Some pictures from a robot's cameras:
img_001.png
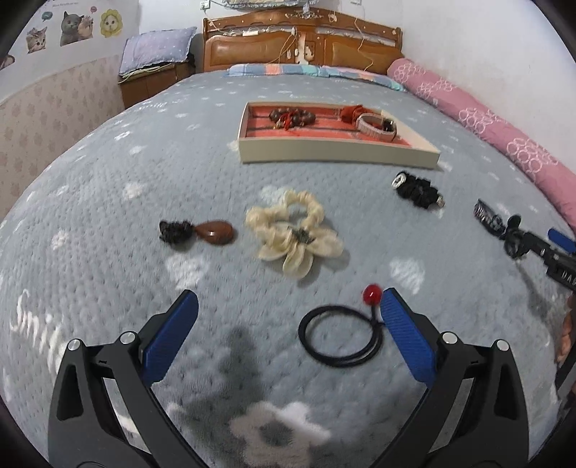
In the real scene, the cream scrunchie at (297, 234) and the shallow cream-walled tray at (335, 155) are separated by 17 centimetres, point to point.
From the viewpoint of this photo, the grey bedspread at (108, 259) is 16 centimetres away.
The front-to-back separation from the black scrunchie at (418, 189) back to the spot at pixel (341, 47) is 113 centimetres.
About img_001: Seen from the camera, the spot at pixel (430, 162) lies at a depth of 31 centimetres.
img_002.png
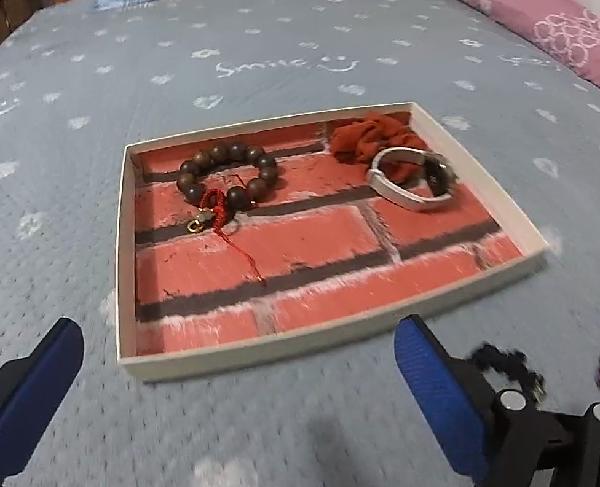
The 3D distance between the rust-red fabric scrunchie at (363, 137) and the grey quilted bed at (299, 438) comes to 26 centimetres.
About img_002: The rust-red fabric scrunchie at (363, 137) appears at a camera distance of 35 centimetres.
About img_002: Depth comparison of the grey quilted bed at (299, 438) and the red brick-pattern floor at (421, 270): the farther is the red brick-pattern floor.
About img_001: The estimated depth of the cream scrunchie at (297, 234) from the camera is 17 centimetres.
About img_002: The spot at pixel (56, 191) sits 34 centimetres from the camera.
